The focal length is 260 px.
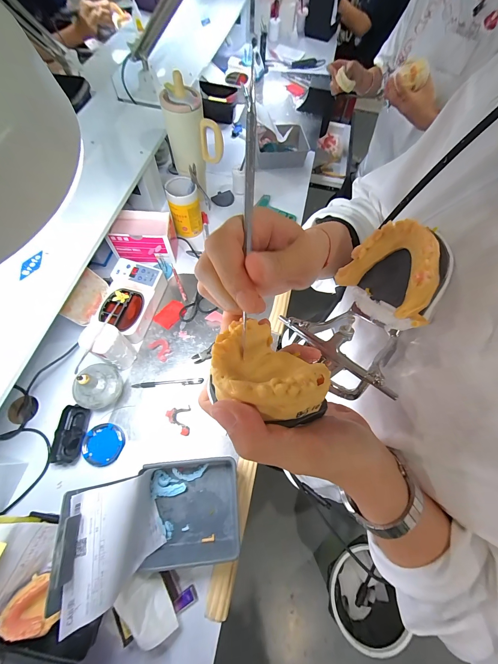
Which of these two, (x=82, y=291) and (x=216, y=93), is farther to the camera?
(x=216, y=93)

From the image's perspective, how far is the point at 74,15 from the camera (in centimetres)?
100.8

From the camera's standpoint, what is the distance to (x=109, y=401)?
54.2 centimetres

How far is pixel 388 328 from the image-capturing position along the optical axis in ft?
0.737

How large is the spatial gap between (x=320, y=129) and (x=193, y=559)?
1416 mm

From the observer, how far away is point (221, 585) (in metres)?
0.453

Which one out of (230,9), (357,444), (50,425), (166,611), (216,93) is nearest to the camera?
(357,444)

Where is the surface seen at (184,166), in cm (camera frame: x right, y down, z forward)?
(-18.4, -46.5, 75.3)

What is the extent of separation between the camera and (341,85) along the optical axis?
0.771m

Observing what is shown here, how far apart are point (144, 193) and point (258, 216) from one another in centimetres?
72.9

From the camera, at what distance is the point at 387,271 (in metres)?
0.214

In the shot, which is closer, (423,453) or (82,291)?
(423,453)

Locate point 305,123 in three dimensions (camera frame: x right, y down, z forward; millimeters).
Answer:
(222, -816, 1047)

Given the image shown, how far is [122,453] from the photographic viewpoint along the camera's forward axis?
21.02 inches

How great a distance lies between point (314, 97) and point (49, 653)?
5.286ft

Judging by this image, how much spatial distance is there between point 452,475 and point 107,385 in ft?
1.860

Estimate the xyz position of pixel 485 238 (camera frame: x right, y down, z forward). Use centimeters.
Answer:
(16.1, -6.3, 17.7)

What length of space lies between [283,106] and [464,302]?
4.041 ft

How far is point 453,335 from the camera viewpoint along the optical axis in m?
0.188

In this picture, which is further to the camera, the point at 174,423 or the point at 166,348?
the point at 166,348

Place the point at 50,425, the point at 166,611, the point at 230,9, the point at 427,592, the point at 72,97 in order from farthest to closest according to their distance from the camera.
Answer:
the point at 230,9, the point at 72,97, the point at 50,425, the point at 166,611, the point at 427,592

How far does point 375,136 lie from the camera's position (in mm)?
953

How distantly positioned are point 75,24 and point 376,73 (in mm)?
1134
